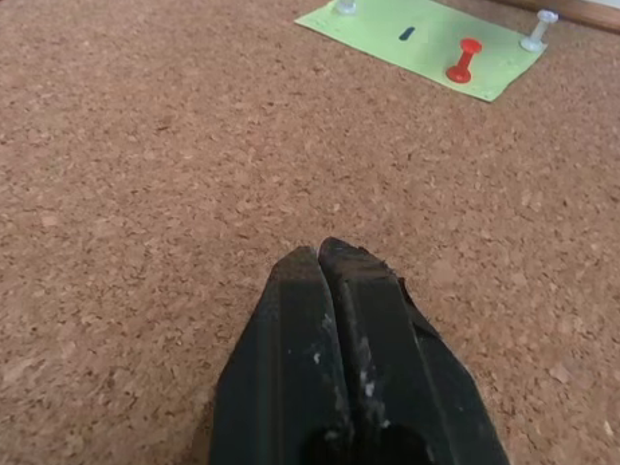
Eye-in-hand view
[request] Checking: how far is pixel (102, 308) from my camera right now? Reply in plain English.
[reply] Seen from the camera, pixel (102, 308) lies at a depth of 10.0 centimetres.
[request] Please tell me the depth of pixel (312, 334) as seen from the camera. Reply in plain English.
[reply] The range from the camera to pixel (312, 334) is 7.0 centimetres.
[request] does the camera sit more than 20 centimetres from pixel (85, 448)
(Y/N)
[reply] N.
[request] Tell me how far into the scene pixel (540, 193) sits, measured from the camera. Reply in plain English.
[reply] The z-distance from the camera to pixel (540, 193) is 13.3 centimetres.
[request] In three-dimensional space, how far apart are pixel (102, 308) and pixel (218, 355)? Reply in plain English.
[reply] The vector from pixel (102, 308) to pixel (218, 355) has a length of 2.5 centimetres.
